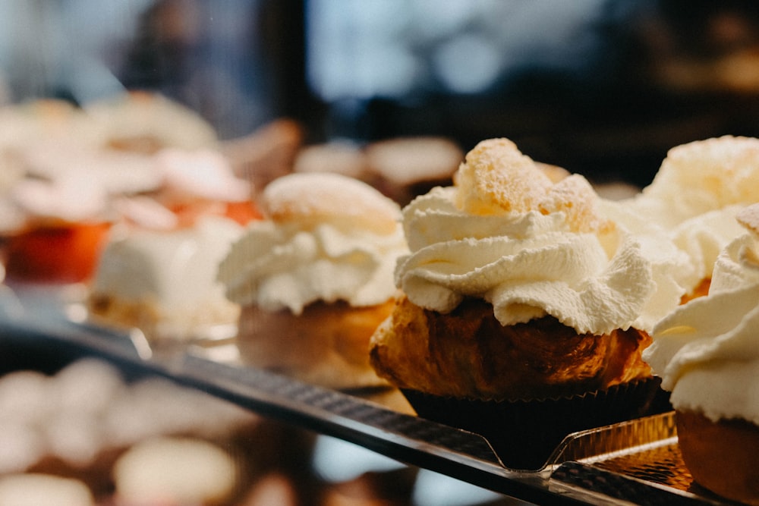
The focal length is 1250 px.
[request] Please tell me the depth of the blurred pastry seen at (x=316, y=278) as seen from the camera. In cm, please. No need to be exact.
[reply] 42 cm, roughly.
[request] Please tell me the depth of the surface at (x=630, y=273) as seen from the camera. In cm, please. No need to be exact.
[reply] 32 cm, roughly.
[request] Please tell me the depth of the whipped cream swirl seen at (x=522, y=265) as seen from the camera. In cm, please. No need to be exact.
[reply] 32 cm, roughly.
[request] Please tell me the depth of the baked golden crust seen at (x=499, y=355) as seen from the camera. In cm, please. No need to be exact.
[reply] 33 cm, roughly.
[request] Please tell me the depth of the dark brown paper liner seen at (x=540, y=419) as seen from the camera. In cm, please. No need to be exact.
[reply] 33 cm, roughly.
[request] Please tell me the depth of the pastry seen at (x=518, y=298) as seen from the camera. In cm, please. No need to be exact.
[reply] 32 cm, roughly.
